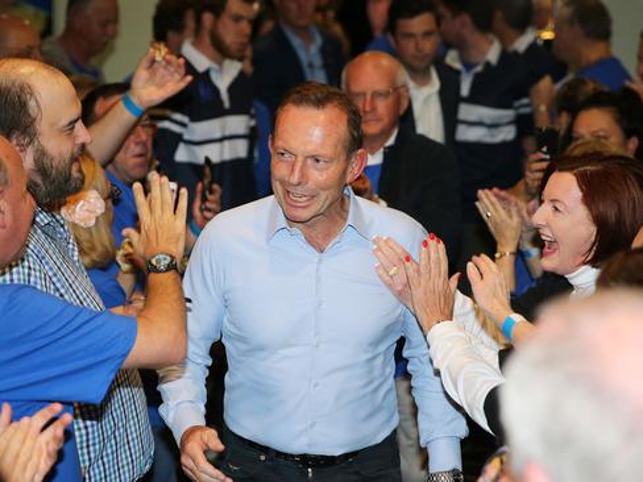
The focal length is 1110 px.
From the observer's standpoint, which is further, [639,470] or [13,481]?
[13,481]

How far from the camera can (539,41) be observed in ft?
26.7

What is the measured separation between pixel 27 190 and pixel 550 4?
6.14 metres

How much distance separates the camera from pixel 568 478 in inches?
57.1

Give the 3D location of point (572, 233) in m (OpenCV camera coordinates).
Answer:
(0.69, -0.02, 3.08)

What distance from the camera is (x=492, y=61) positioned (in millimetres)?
6535

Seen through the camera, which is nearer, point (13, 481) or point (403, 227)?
point (13, 481)

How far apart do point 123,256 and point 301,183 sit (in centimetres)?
107

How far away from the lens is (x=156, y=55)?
13.7ft

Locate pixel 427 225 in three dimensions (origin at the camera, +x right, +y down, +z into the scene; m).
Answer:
(0.44, -0.06, 4.56)

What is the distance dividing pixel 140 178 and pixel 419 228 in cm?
174

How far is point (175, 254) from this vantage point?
8.91 feet

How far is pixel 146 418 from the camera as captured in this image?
3.18m

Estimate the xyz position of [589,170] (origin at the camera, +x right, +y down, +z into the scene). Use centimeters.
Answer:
(75, -20, 310)

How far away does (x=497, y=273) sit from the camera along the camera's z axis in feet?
9.40

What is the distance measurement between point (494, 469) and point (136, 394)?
1463 mm

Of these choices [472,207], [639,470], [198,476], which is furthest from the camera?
[472,207]

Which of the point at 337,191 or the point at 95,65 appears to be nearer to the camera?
the point at 337,191

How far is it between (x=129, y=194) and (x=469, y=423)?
1.93m

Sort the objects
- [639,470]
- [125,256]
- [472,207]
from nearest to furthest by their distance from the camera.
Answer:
[639,470], [125,256], [472,207]

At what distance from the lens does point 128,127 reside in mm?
4128

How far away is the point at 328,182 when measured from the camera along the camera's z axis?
117 inches

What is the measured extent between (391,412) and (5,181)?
126cm
